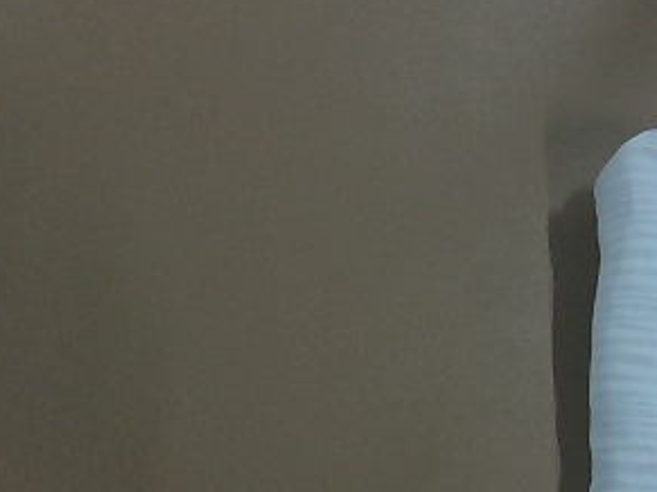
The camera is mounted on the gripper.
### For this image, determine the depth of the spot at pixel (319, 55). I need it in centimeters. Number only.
36.1

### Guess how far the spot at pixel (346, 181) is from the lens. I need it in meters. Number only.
0.345

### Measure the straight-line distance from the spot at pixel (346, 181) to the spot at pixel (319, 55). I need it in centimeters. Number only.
4.7

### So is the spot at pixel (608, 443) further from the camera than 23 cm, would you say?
yes

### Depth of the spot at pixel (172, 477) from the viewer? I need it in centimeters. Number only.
29.7

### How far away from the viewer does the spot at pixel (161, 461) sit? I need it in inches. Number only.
11.7

